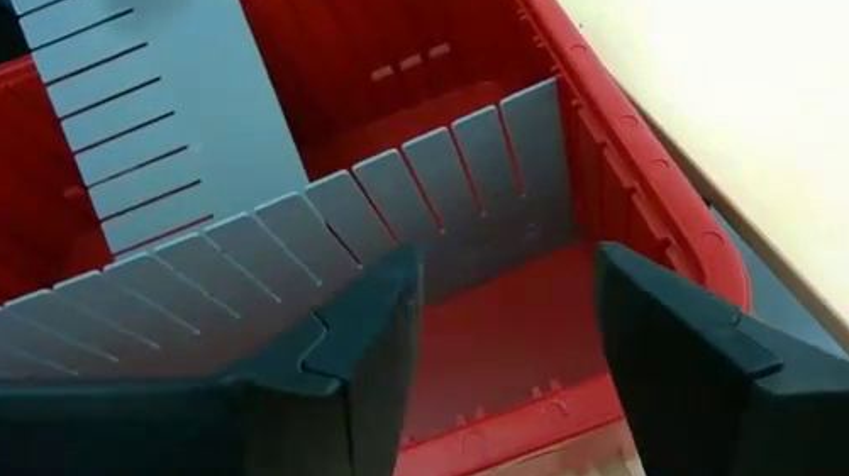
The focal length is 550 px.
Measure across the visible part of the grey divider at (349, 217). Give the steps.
Actual size ≈ 3.0 cm
Edge pixels: (334, 229), (370, 203)
Size in pixels = √((370 - 334)² + (229 - 203)²) = 44 px
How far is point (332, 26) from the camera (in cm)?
52.5
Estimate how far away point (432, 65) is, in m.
0.59
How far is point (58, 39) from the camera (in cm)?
45.9
